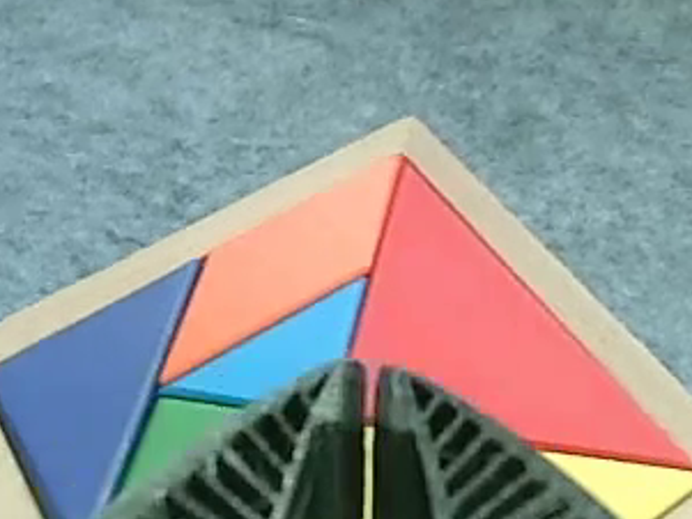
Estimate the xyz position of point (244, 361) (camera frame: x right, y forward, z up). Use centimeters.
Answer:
(-2.0, 20.8, -2.0)

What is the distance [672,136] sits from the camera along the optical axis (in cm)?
24.6

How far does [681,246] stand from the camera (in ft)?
0.745

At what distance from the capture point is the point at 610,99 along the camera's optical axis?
25.5 centimetres

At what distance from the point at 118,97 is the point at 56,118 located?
16mm

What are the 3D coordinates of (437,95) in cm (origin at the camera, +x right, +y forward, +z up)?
(2.4, 26.3, 4.2)

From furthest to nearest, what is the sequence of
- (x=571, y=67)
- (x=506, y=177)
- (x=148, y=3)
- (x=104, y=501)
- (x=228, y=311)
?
(x=148, y=3), (x=571, y=67), (x=506, y=177), (x=228, y=311), (x=104, y=501)

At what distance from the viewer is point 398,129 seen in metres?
0.246

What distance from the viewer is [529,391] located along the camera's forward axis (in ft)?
0.652

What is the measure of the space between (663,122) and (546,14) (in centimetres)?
5.1

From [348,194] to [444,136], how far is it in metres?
0.035

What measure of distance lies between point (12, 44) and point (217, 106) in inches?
2.46

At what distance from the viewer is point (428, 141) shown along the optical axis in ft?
0.798

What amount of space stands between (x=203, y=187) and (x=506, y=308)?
0.272 ft

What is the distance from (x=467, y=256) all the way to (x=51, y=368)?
8.7 centimetres

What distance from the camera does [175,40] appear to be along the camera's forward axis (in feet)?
0.930

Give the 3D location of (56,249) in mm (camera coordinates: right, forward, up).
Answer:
(-66, 243, 3)

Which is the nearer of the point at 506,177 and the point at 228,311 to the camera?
the point at 228,311

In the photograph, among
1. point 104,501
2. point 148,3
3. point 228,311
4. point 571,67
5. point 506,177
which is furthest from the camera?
point 148,3

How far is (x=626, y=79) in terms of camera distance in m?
0.260

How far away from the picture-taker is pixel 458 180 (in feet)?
0.771

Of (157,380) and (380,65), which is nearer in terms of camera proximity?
(157,380)

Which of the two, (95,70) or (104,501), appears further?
(95,70)
